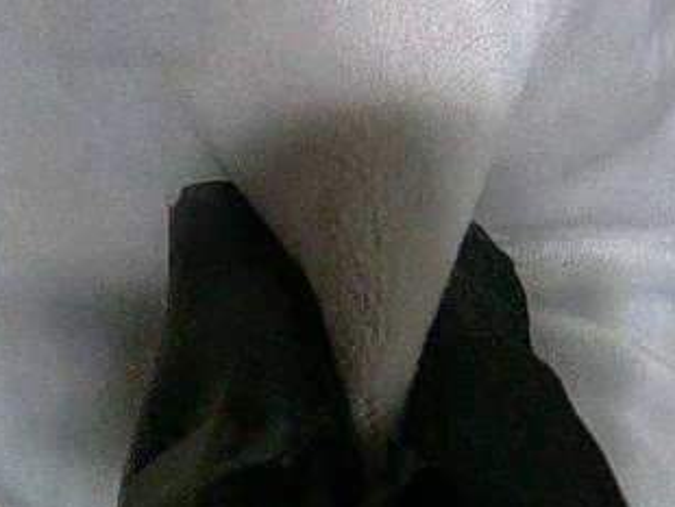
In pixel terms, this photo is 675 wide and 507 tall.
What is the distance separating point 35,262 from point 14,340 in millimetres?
12

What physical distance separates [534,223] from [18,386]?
0.071 meters

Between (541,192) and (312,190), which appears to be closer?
(312,190)

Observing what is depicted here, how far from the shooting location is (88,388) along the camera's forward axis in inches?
4.26

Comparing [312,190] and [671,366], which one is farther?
[671,366]

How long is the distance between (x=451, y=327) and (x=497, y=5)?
0.082 ft

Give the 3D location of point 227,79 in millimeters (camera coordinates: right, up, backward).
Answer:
(-10, 15, -76)

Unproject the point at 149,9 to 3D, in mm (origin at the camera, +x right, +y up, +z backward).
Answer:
(-18, 24, -83)

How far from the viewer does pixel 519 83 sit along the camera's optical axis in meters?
0.069

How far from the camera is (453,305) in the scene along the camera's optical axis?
6.7cm

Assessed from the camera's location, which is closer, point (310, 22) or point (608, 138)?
point (310, 22)

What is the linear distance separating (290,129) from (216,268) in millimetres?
13

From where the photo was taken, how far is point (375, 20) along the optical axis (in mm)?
67

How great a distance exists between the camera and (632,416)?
0.387 feet

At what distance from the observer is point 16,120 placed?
0.334 feet

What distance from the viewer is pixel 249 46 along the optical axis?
7.4 cm

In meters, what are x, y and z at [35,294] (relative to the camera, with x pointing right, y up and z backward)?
(-0.038, -0.005, -0.109)

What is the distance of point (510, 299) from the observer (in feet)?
0.231

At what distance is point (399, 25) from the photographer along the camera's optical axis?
0.220ft

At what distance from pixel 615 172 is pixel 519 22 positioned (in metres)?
0.057

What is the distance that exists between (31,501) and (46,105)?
0.059m
